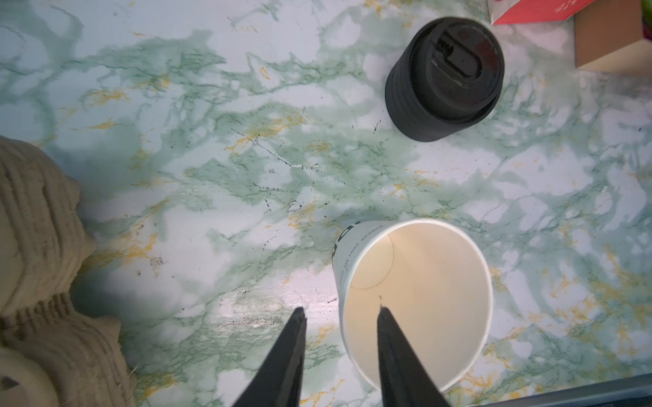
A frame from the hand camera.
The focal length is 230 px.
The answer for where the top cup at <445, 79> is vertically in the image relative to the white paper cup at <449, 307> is up.
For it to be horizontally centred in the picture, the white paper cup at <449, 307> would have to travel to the left.
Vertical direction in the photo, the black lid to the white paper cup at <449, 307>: down.
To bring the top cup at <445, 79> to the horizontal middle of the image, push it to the left.
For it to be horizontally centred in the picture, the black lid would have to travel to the left.
